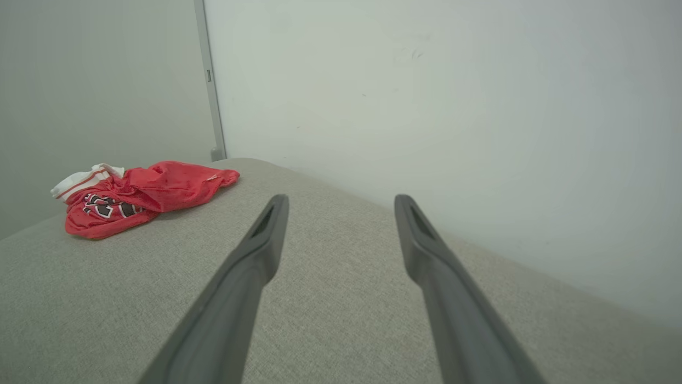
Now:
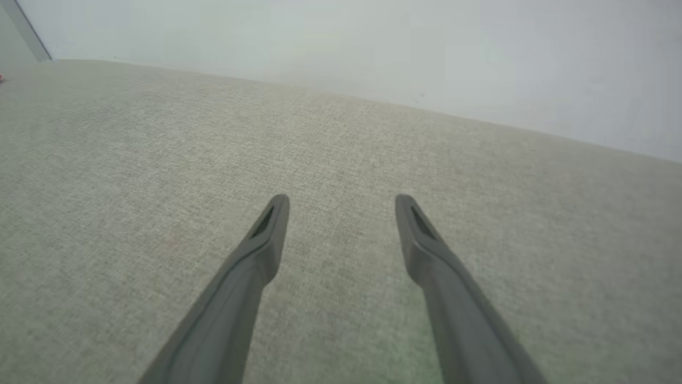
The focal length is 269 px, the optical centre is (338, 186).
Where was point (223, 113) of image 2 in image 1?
[396, 251]
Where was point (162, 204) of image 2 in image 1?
[388, 317]
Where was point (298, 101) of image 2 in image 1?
hidden
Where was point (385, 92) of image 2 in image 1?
[484, 234]
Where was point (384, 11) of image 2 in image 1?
[494, 183]
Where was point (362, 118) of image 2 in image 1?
[488, 276]
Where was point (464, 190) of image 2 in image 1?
[564, 351]
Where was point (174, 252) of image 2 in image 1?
[407, 352]
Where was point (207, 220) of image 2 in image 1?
[418, 336]
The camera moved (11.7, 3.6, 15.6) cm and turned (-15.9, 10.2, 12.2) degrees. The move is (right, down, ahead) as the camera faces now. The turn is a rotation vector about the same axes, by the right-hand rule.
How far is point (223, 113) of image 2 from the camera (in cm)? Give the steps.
Same point in image 1: (396, 251)
Lens distortion: small
With the camera's turn undone = (396, 251) rotated by (15.9, -10.2, -12.2) degrees = (351, 167)
Shift in x = 351 - 223 = 128 px
Pixels from centre = 351 - 338 = 13 px
Depth = (focal length * move right - pixels from centre * move ahead) / shift = (269 * 11.7 - 13 * 15.6) / 128 = (3147.3 - 202.8) / 128 = 2944.5 / 128 = 23.0 cm
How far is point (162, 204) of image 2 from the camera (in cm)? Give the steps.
Same point in image 1: (388, 317)
Lens distortion: small
With the camera's turn undone = (388, 317) rotated by (15.9, -10.2, -12.2) degrees = (354, 225)
Shift in x = 354 - 162 = 192 px
Pixels from centre = 354 - 338 = 16 px
Depth = (focal length * move right - pixels from centre * move ahead) / shift = (269 * 11.7 - 16 * 15.6) / 192 = (3147.3 - 249.6) / 192 = 2897.7 / 192 = 15.1 cm
